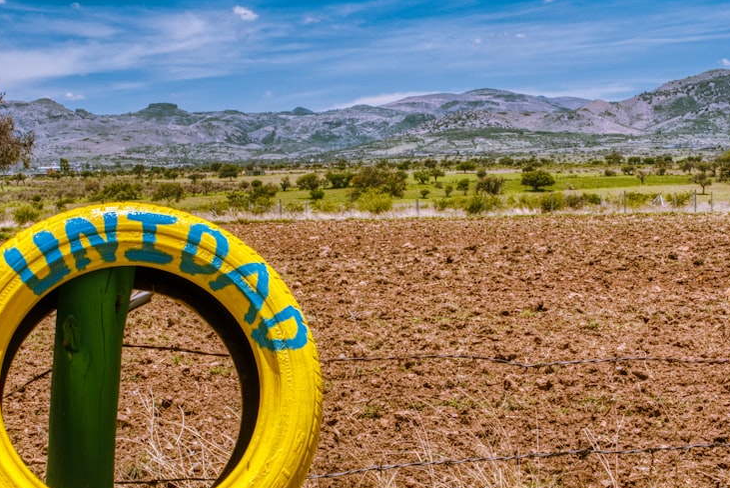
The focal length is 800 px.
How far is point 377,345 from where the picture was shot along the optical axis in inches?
331

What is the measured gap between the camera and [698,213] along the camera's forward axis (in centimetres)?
2154

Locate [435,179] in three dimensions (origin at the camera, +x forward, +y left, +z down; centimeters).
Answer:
(6932, -612, -553)

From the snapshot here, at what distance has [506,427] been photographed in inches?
232

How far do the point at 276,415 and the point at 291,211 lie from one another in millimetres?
25529

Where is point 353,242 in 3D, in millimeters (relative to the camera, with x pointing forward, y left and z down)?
(16703, 252, -25)

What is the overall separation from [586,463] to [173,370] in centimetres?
395

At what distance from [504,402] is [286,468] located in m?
4.74

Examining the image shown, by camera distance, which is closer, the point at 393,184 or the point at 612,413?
the point at 612,413

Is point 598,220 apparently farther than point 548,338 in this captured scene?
Yes

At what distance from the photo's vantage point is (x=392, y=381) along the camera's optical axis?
699 cm

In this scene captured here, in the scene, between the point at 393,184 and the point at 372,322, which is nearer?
the point at 372,322

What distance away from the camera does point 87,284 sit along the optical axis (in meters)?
1.85

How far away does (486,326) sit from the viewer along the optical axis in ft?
30.0

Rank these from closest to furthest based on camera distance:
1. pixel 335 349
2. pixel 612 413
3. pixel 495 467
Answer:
pixel 495 467 → pixel 612 413 → pixel 335 349

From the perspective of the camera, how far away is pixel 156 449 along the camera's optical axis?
12.2 ft

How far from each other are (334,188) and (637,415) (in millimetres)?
55341

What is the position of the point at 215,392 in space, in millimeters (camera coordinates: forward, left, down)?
(6789, 1287, 1274)

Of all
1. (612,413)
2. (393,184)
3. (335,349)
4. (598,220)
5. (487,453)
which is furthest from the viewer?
(393,184)

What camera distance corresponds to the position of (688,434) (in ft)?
18.8

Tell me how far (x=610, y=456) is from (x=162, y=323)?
593cm

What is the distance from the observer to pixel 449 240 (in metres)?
16.7

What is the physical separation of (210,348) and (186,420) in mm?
2421
